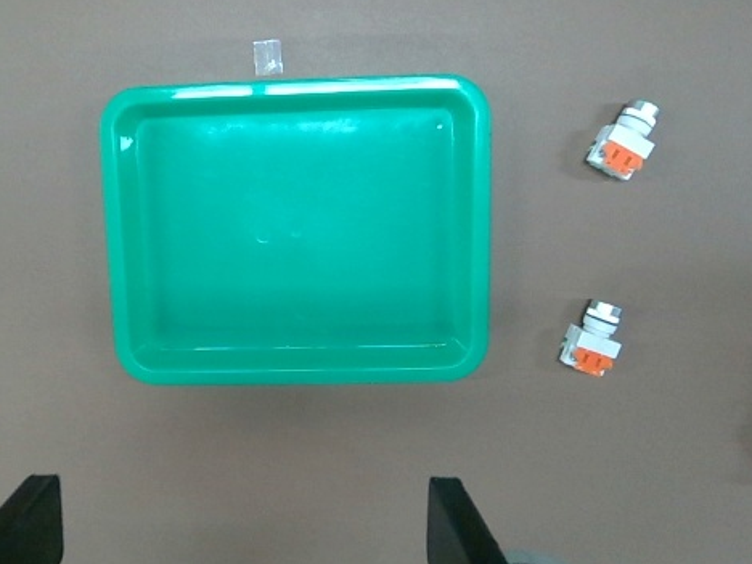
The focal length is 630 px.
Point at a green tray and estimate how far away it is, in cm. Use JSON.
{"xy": [298, 233], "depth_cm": 57.4}
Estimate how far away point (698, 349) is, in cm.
57.6
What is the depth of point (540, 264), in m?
0.570
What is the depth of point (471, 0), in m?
0.533
